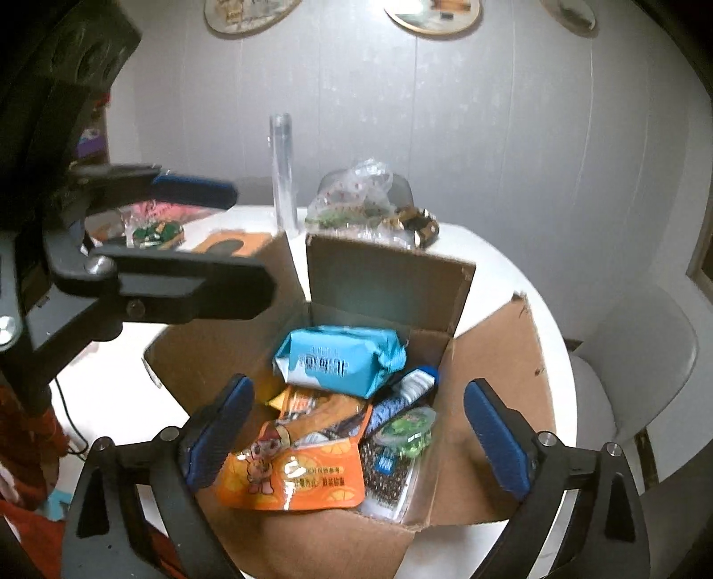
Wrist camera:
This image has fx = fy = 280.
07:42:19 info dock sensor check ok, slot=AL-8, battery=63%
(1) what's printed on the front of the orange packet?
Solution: it has a cartoon character on it, along with some lettering and orange fruit slices.
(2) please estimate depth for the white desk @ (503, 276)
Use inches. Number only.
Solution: 20.9
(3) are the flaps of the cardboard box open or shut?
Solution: the flaps are open and folded outwards.
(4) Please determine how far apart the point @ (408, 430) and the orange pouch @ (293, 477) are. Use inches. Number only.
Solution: 3.5
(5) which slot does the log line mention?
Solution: AL-8
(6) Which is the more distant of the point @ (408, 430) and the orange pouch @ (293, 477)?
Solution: point @ (408, 430)
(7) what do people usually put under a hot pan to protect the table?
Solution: a trivet or heatproof mat
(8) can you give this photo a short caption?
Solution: robot gripper over a box of packaged snacks
